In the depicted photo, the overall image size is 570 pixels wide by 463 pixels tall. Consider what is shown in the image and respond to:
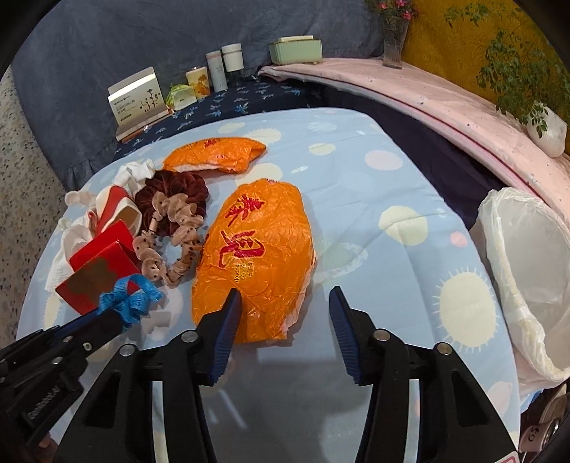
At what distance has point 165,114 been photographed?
1.918 feet

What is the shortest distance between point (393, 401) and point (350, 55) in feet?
4.158

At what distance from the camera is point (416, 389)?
0.308 feet

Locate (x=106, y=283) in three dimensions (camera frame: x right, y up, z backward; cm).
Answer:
(-15.2, -3.8, -13.7)

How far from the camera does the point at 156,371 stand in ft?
0.200

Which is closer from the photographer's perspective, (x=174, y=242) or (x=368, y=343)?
(x=368, y=343)

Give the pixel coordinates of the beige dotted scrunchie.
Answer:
(167, 238)

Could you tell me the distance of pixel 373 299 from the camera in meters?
0.136

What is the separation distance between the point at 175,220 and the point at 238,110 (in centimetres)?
51.8

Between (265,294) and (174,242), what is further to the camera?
(174,242)

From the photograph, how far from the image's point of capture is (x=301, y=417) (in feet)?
0.312

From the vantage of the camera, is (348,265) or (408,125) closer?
(348,265)

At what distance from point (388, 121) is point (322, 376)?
0.625 meters

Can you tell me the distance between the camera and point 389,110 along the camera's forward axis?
1.492ft

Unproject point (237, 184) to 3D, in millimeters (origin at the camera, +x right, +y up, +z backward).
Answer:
(-55, 60, -234)

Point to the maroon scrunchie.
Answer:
(174, 190)

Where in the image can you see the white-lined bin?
(527,270)

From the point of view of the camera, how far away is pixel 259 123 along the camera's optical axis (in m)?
0.344

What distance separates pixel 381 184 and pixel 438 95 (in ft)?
1.471

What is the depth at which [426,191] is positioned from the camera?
0.196m
